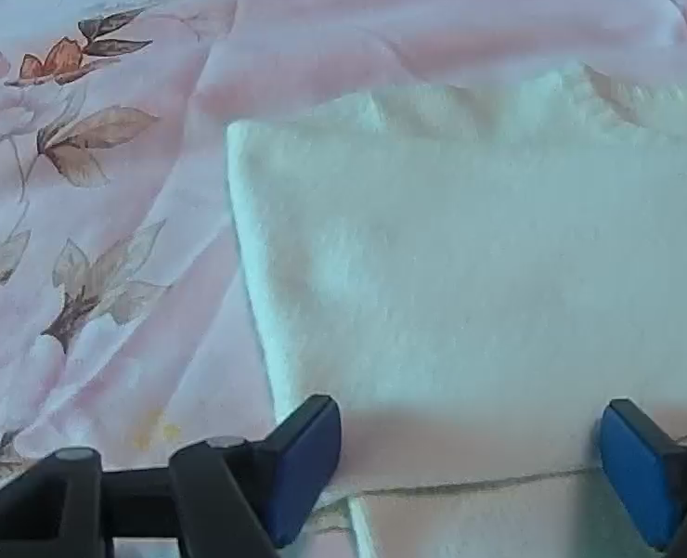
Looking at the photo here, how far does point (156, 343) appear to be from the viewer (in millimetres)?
198

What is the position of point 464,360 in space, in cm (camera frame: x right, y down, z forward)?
(3.2, 2.2, 18.0)

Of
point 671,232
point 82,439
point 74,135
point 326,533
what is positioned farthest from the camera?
point 74,135

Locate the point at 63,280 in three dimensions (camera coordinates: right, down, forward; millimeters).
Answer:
(-95, 1, 220)

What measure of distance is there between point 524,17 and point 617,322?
201 millimetres

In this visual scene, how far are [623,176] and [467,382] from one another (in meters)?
0.107

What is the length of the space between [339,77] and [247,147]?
0.058 metres

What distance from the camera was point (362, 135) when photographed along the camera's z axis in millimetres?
253

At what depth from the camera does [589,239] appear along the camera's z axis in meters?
0.209

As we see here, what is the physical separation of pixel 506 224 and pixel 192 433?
0.116 meters

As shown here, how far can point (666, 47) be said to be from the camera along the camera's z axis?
298mm

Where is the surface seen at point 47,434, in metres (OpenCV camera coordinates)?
(-0.084, 0.043, 0.178)

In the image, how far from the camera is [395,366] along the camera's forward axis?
0.181 m

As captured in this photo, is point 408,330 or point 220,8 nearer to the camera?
point 408,330

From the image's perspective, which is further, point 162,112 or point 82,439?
point 162,112

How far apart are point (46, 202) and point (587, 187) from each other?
19.9 centimetres

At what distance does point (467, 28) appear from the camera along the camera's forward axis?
0.315 metres

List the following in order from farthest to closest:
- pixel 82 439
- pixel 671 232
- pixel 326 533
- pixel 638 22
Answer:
1. pixel 638 22
2. pixel 671 232
3. pixel 82 439
4. pixel 326 533

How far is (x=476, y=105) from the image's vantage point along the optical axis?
265 millimetres

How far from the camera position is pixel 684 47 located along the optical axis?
298mm

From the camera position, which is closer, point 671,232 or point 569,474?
point 569,474

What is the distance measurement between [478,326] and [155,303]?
0.098 metres

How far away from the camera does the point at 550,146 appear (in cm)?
24.4
